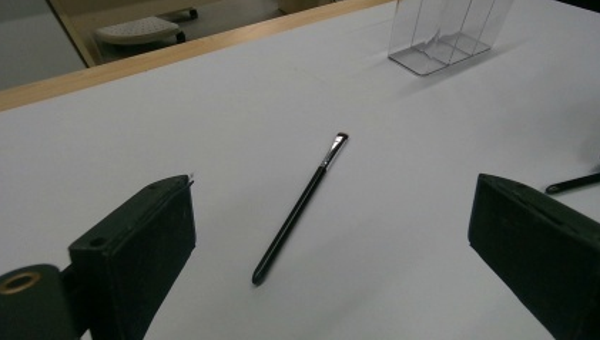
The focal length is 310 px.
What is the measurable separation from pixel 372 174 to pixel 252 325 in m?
0.140

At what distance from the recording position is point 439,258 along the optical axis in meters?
0.197

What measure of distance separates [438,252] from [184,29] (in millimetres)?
2026

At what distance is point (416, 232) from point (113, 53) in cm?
192.2

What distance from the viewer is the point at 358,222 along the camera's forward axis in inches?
8.54

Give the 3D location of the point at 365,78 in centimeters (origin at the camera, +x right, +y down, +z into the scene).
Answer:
(7.2, -10.1, 34.3)

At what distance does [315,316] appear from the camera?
6.90 inches

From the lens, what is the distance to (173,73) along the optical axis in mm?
363

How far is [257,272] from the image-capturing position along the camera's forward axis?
0.190 meters

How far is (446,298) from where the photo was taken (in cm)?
18.0

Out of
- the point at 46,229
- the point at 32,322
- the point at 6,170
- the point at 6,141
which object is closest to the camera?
the point at 32,322

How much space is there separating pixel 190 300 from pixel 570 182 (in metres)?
0.284

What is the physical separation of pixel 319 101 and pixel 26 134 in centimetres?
28.6

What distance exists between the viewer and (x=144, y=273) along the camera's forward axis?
6.9 centimetres

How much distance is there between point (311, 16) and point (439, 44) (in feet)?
0.848

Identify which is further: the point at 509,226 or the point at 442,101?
the point at 442,101

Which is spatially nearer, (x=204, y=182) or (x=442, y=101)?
(x=204, y=182)

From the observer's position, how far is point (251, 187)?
242 millimetres

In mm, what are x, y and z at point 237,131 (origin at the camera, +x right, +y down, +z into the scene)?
(-58, -36, 288)

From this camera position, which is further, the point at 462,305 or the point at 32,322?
the point at 462,305

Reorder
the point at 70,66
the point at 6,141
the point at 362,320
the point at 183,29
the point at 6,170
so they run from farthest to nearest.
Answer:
the point at 183,29
the point at 70,66
the point at 6,141
the point at 6,170
the point at 362,320

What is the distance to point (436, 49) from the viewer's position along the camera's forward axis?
0.324m

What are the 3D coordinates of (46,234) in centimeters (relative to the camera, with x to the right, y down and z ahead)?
(-18.0, 4.5, 21.7)
